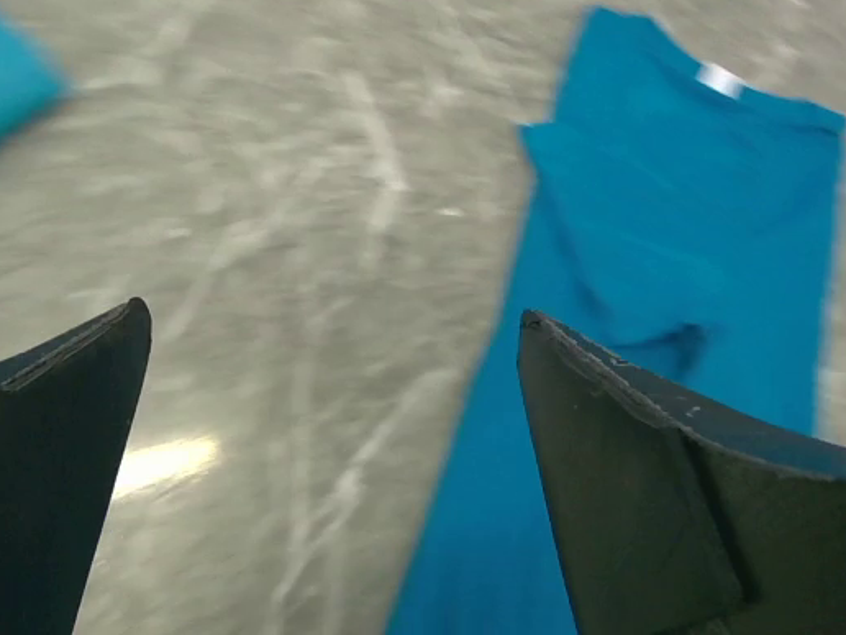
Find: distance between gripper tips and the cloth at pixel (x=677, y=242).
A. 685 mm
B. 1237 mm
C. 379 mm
C. 379 mm

